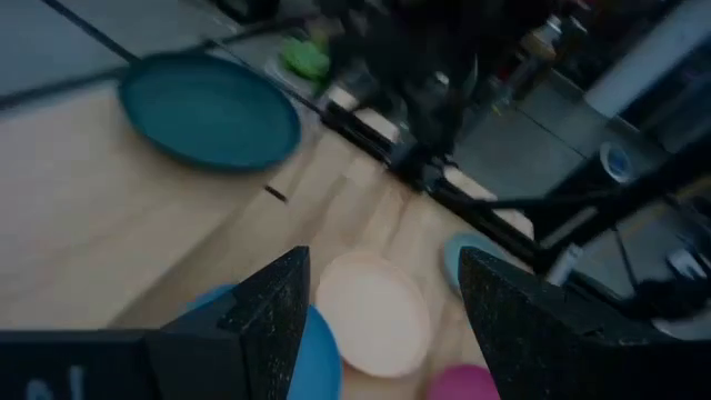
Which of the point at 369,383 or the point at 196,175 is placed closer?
the point at 196,175

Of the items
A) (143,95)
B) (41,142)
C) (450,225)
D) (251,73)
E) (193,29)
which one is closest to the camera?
(41,142)

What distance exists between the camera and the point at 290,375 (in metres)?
0.086

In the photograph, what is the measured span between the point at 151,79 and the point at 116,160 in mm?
114

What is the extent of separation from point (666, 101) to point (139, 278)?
17.881 feet

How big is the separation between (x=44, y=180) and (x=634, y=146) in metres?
5.434

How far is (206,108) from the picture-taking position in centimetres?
40.9

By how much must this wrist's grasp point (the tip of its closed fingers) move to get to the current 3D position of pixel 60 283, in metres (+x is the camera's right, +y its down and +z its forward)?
(-0.213, 0.036, 0.133)

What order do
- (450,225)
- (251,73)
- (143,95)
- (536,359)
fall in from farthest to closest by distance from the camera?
(450,225), (251,73), (143,95), (536,359)

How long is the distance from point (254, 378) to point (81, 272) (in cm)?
26.1

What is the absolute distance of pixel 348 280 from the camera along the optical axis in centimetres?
54.2

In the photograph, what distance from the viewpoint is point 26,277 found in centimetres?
23.5

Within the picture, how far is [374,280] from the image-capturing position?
1.858ft

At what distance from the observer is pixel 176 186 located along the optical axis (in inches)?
13.29

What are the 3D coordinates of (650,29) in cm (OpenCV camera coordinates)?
(322.7, -192.1, 393.2)

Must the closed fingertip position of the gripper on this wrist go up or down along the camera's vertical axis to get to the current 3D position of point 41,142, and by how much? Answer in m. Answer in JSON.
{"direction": "up", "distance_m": 0.070}

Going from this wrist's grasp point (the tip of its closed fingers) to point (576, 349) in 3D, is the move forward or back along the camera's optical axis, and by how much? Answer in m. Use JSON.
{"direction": "back", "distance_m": 0.051}

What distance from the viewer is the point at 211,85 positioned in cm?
43.5

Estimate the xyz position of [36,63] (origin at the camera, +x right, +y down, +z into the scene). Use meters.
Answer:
(-1.390, -0.601, 1.535)

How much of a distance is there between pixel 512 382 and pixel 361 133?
0.781m

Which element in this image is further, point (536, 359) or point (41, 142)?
point (41, 142)

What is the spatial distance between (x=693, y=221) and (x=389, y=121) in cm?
536.7

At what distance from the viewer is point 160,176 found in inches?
13.25

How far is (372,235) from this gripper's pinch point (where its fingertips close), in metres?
0.539

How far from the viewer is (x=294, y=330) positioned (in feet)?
0.289

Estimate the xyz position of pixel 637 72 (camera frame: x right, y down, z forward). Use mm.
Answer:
(3222, -1509, 4110)

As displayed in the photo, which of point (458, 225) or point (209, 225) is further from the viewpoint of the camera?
point (458, 225)
